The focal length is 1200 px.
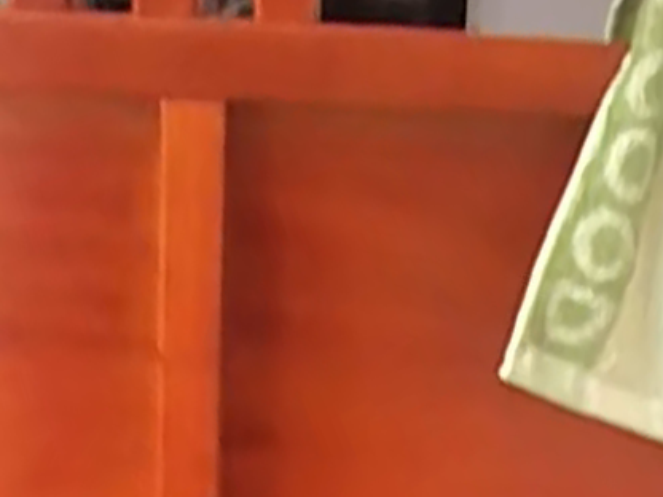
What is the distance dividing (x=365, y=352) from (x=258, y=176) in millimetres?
106

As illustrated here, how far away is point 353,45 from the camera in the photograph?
53.5 centimetres

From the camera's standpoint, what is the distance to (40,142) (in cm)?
56.8

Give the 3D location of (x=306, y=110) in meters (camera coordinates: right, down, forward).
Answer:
(-0.011, -0.063, 0.546)

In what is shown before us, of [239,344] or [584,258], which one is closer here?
[584,258]

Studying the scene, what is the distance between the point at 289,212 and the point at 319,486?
0.477 ft

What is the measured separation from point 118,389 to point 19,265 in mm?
77

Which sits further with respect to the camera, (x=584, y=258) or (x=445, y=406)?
(x=445, y=406)

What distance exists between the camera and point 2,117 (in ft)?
1.856

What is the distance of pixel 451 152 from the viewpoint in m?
0.563

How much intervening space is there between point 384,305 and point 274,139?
10.0cm

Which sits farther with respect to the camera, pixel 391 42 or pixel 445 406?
pixel 445 406

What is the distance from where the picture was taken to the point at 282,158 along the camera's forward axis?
551 millimetres

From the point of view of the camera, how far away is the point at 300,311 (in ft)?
1.905

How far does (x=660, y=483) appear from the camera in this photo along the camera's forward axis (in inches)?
23.99

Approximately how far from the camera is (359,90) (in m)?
0.543

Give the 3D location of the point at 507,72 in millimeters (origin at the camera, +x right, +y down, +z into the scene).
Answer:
(82, -82, 550)

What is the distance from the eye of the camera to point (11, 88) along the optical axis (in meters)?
0.556

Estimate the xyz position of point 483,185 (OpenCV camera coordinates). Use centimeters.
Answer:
(7.3, -3.0, 57.0)

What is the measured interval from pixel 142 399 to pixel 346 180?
15.3 cm

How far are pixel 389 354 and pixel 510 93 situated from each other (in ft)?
0.467
